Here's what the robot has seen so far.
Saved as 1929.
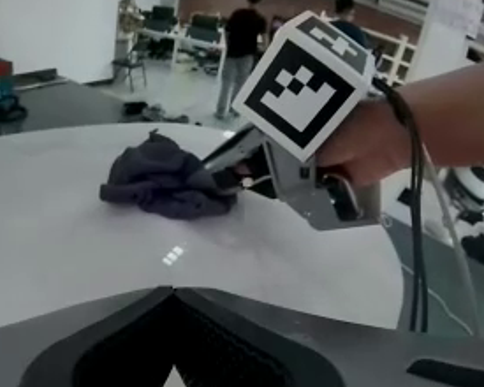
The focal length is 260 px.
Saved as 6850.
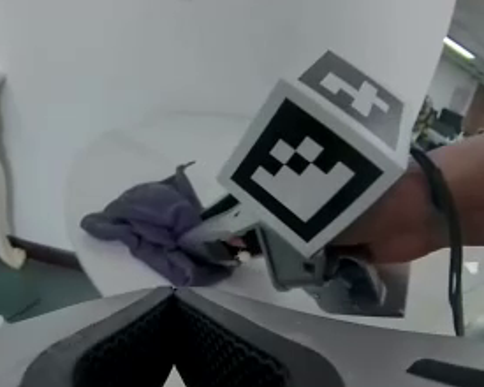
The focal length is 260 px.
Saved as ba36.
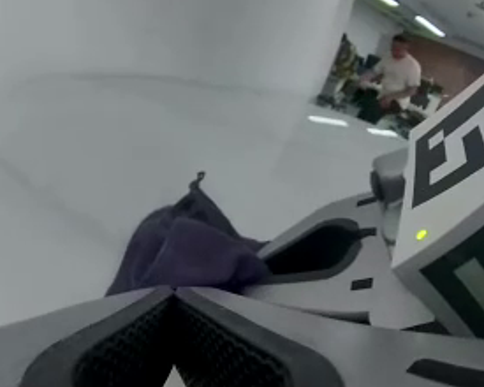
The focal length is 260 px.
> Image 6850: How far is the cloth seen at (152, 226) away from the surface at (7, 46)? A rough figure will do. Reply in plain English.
Roughly 0.7 metres.
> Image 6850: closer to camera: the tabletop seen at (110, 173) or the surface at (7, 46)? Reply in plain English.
The tabletop seen at (110, 173) is closer.
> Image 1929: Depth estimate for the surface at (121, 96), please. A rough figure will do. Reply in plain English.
The depth is 3.1 metres.
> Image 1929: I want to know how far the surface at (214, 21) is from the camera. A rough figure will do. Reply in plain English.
The surface at (214, 21) sits about 4.1 metres away.
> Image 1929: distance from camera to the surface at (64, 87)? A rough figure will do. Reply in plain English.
Somewhere near 2.3 metres.
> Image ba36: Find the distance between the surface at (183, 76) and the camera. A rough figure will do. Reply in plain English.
Approximately 0.6 metres.
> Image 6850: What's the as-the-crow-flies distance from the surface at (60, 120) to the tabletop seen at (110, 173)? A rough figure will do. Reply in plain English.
It's about 0.5 metres.
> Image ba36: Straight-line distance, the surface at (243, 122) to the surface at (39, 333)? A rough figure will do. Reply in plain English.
Roughly 0.5 metres in a straight line.
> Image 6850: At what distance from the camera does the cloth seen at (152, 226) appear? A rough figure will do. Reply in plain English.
Maybe 0.2 metres.
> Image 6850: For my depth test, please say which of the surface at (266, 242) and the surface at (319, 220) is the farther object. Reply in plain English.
Farther: the surface at (266, 242)
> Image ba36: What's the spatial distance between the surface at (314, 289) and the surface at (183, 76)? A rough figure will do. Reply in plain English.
About 0.6 metres, straight-line.
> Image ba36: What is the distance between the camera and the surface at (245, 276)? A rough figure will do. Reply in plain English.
Approximately 0.2 metres.
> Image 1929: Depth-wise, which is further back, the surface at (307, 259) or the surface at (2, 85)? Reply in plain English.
The surface at (2, 85) is the farther one.
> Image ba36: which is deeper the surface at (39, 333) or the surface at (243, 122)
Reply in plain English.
That would be the surface at (243, 122).
